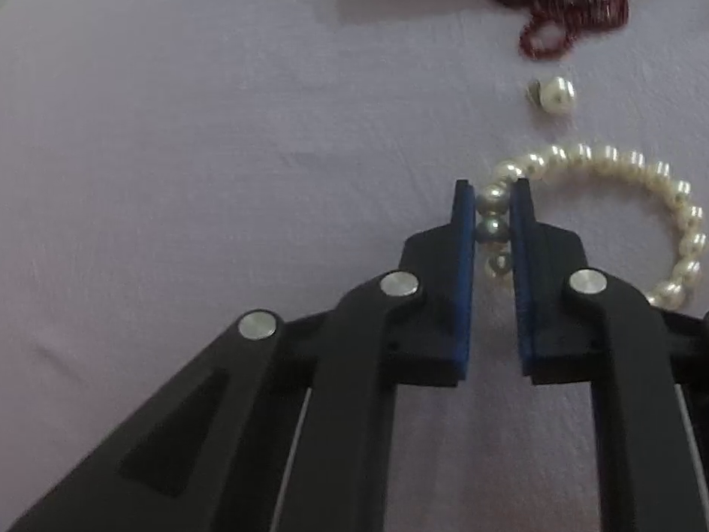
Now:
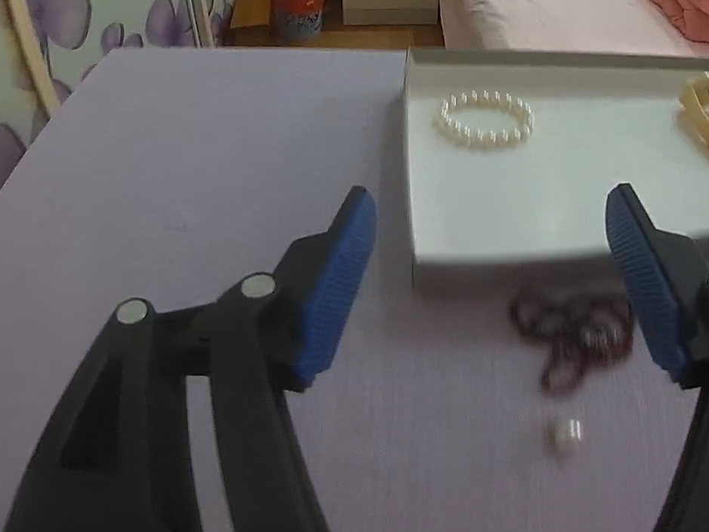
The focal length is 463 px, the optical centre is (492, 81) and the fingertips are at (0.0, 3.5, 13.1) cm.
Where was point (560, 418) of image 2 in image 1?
[546, 77]
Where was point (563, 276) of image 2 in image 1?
out of view
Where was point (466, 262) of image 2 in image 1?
out of view
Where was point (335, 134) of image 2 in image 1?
out of view
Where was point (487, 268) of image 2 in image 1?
out of view
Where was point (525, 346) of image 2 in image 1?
[500, 13]
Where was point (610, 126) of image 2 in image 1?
out of view
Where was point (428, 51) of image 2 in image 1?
out of view
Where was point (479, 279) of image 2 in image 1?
out of view
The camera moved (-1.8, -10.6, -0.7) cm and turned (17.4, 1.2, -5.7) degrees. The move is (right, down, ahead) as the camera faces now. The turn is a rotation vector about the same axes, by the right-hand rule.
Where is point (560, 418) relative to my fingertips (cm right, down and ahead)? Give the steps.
Match in image 1: (546, 77)
Lens distortion: too large to triangulate
Depth by eye ≈ 17.6 cm
Right of the camera ≈ 3.3 cm
Down from the camera ≈ 16.1 cm
From the fingertips = (right, down, depth) - fingertips = (3.3, 16.1, 17.6) - (0.0, 3.5, 13.1) = (3.3, 12.6, 4.5) cm
Would the fingertips close on that exact spot? no
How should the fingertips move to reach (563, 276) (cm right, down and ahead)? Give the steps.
Match in image 1: out of view, so can't triangulate
Depth by eye ≈ 23.6 cm
Right of the camera ≈ 3.9 cm
Down from the camera ≈ 10.7 cm
From the fingertips = (right, down, depth) - fingertips = (3.9, 10.7, 23.6) - (0.0, 3.5, 13.1) = (3.9, 7.2, 10.5) cm
Would the fingertips close on that exact spot? no
